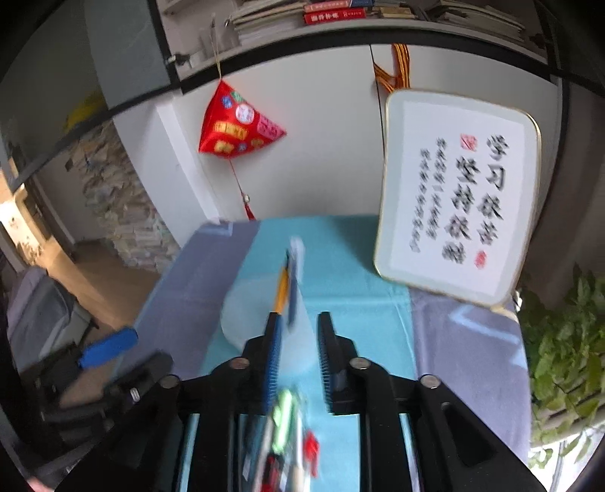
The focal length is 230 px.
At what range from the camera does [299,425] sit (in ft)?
0.603

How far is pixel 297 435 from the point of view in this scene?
17.6 centimetres

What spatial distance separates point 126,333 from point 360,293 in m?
0.264

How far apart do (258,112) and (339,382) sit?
0.578 m

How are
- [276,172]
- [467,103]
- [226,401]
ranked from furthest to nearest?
[276,172] > [467,103] > [226,401]

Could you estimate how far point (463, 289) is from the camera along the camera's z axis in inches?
9.22

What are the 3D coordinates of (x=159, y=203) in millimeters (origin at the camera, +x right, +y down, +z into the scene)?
(-507, -199, 708)

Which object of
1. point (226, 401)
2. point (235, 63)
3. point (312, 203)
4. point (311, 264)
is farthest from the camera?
point (312, 203)

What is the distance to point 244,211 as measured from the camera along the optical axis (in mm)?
732

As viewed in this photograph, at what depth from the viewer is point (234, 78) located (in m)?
0.417

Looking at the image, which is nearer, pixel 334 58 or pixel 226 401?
pixel 226 401

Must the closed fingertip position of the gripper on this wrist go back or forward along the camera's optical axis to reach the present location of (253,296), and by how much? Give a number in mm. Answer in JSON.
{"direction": "forward", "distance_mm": 79}

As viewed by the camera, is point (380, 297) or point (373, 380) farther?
point (380, 297)

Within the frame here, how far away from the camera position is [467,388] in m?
0.169

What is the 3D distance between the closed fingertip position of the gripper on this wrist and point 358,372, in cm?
6.0

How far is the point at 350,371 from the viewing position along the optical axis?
0.074m

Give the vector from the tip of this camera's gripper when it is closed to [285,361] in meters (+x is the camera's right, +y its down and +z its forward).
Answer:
(-0.015, 0.058, 0.072)

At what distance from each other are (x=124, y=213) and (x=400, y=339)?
1.322m

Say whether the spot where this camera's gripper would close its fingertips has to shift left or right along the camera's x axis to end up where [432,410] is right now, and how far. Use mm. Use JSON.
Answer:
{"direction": "right", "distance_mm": 37}

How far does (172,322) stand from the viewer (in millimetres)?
317

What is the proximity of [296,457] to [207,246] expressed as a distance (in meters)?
0.391

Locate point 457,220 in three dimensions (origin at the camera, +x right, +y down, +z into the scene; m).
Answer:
(0.177, -0.043, 0.218)

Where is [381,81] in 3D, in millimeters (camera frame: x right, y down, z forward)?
(167, -367, 358)

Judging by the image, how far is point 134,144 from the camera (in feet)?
1.752

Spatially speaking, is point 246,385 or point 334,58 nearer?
point 246,385

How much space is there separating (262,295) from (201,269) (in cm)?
23.2

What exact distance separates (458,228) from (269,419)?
0.290 m
